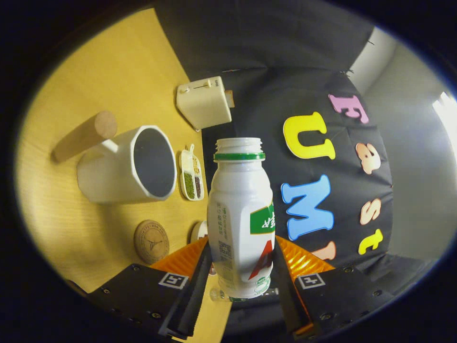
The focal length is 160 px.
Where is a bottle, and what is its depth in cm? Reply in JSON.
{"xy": [240, 198], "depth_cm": 9.7}
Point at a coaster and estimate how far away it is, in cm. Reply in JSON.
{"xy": [151, 242], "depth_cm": 17.7}
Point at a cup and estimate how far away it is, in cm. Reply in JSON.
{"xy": [125, 168], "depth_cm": 8.6}
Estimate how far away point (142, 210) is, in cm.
19.4
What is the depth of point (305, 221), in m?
0.772
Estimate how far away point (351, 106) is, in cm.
86.8
